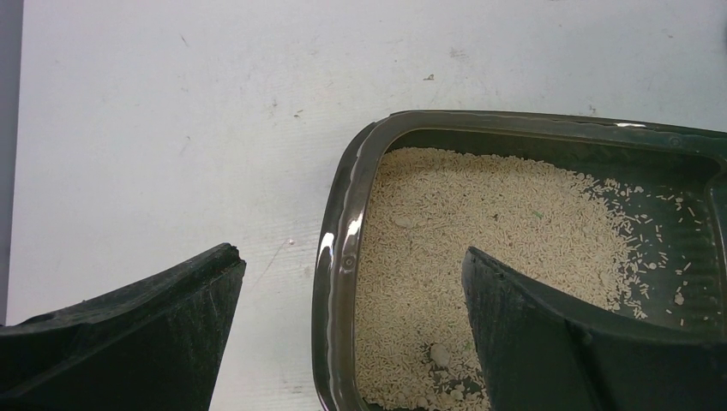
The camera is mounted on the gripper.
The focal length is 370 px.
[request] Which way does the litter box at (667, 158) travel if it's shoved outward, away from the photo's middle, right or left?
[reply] right
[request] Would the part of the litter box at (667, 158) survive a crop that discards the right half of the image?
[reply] no
